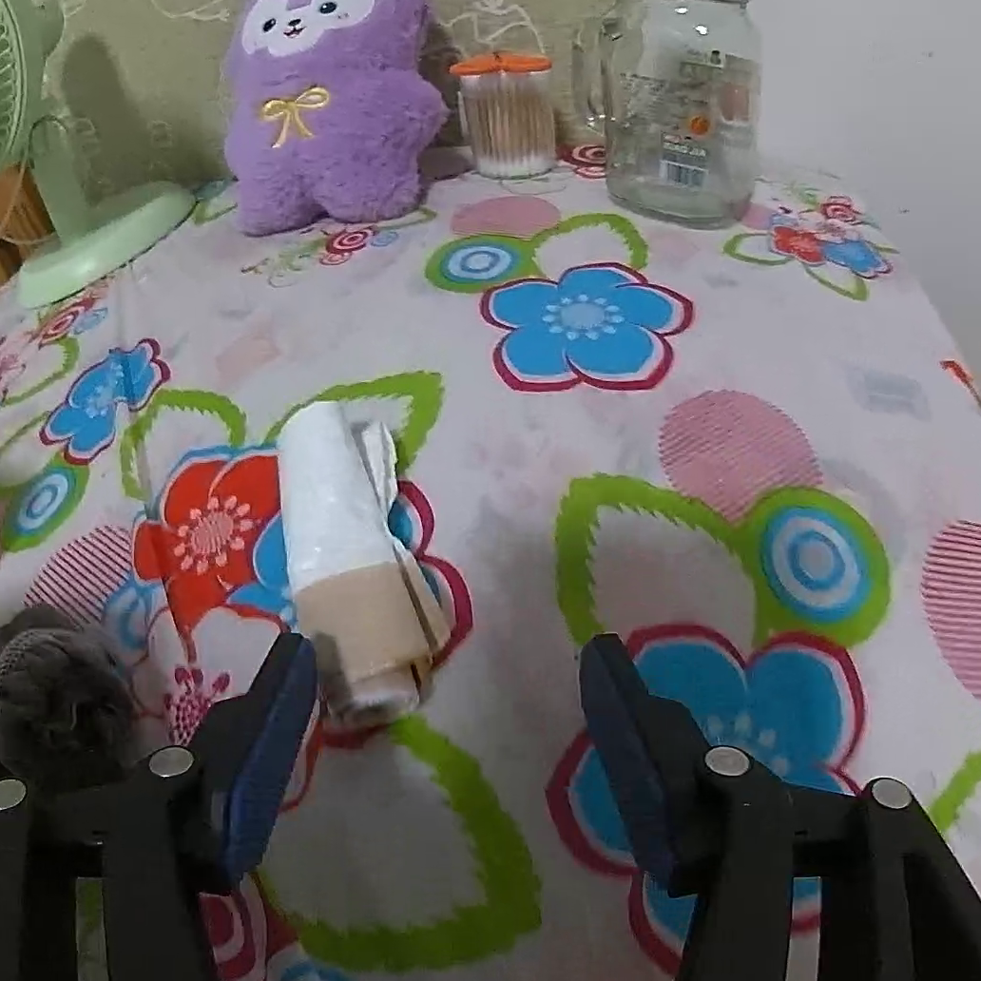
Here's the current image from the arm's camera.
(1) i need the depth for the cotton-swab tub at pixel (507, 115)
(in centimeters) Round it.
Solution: I'd say 29cm.
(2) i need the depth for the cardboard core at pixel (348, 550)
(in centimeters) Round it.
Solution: I'd say 14cm.
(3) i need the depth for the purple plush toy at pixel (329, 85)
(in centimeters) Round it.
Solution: I'd say 26cm.
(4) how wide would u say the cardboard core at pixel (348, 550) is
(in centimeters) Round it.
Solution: Best guess: 3cm.
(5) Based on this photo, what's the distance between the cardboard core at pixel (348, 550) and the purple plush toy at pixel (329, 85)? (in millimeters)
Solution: Somewhere around 269mm.
